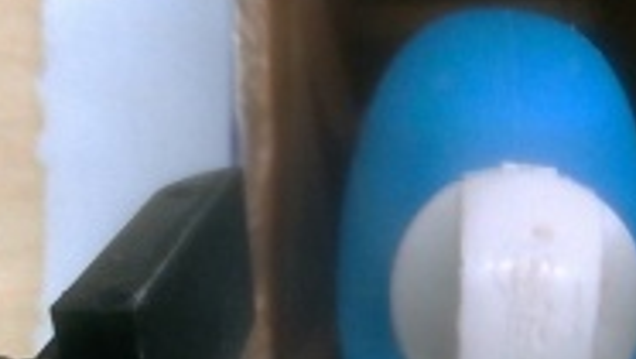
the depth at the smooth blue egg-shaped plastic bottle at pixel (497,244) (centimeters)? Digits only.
8.7
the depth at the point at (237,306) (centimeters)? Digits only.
10.0
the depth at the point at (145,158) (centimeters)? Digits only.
30.6
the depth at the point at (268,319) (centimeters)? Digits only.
13.5
